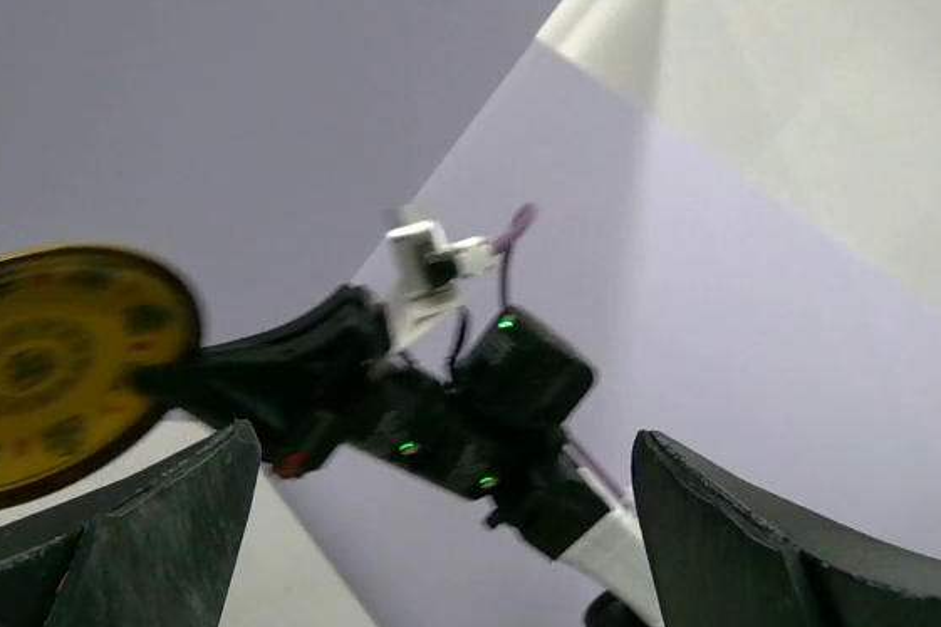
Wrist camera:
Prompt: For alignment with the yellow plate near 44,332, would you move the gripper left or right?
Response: left

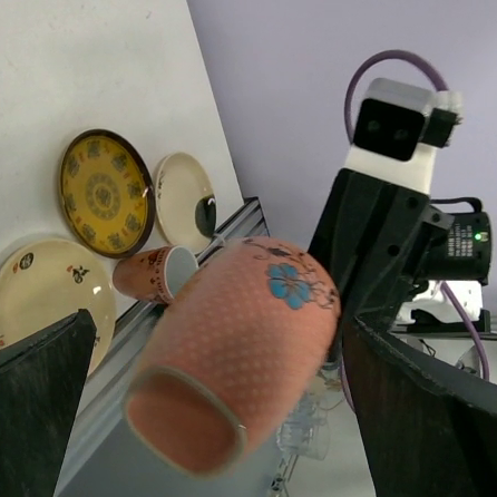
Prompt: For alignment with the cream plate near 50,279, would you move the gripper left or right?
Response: left

